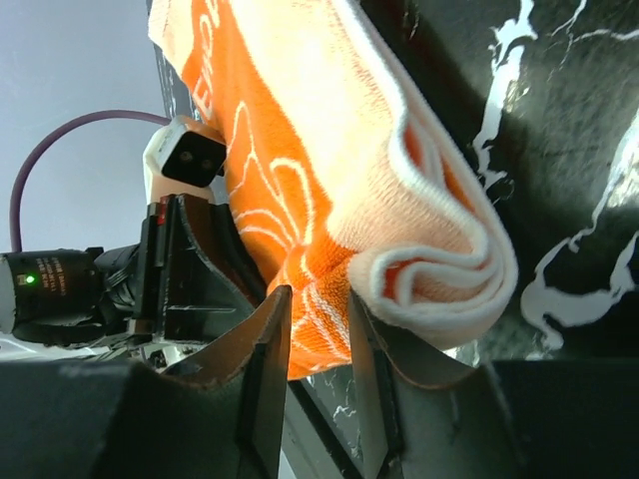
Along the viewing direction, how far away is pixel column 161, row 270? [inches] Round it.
10 in.
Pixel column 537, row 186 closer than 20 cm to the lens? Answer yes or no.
Yes.
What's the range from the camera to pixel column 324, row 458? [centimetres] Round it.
31 cm.
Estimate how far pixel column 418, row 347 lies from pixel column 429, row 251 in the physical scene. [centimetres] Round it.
3 cm.
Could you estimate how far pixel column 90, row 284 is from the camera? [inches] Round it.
11 in.
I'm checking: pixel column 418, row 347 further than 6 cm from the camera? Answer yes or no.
Yes.
